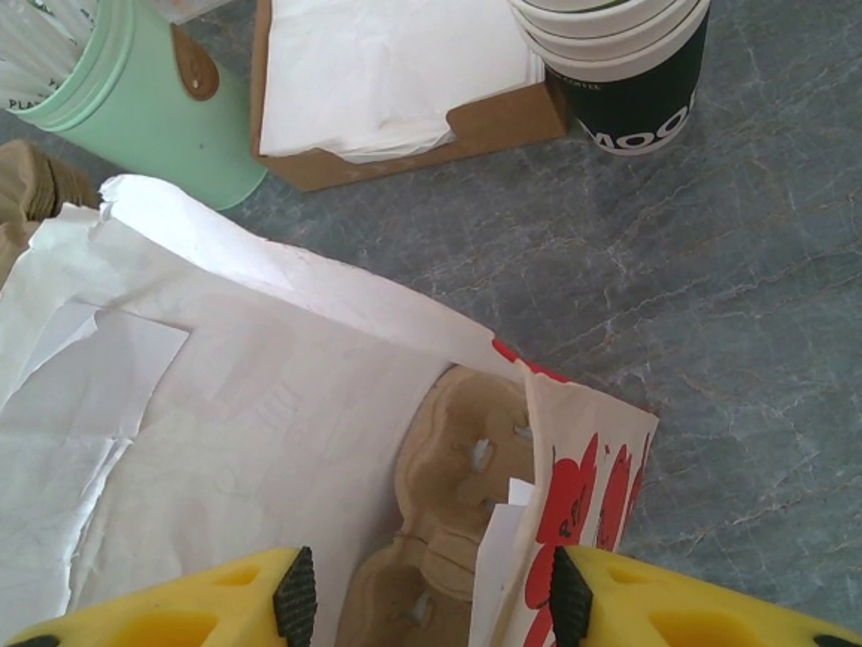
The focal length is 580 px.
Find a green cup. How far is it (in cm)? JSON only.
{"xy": [146, 100], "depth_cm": 37.1}
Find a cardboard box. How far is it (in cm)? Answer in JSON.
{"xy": [524, 115], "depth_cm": 34.6}
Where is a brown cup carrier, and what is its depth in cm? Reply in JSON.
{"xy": [404, 619], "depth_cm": 33.7}
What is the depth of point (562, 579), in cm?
8.7
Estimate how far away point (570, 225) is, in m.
0.355
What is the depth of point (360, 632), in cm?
31.8
